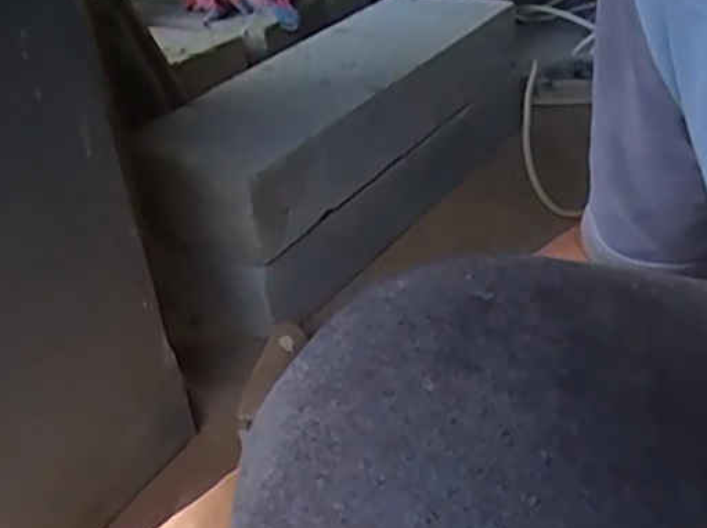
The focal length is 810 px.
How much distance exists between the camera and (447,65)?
3.413 ft

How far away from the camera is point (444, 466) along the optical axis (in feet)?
0.479

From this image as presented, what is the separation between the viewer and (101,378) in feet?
2.179

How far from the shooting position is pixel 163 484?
0.715m

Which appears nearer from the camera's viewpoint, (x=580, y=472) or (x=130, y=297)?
(x=580, y=472)

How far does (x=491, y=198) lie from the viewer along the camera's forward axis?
1155mm

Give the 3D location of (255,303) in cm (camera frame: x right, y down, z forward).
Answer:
(-9.8, 3.9, 81.3)

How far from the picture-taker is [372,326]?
178 millimetres

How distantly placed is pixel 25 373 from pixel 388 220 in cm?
49.3

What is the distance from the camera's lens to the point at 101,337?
646mm

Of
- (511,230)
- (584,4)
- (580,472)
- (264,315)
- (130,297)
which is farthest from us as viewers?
(584,4)

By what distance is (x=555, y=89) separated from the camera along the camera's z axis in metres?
1.371

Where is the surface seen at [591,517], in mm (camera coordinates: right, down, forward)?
(41, 44, 140)

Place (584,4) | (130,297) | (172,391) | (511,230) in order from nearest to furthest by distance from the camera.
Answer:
(130,297) < (172,391) < (511,230) < (584,4)

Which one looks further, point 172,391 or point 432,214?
point 432,214

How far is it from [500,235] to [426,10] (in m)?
0.340

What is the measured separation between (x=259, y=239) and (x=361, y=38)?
0.420m

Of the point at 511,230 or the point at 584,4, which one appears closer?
the point at 511,230

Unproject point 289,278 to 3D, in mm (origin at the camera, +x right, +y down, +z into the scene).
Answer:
(-66, 15, 848)

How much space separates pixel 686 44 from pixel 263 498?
0.204 meters

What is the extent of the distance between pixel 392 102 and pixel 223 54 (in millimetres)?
277

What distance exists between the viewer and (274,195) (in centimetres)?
79.3
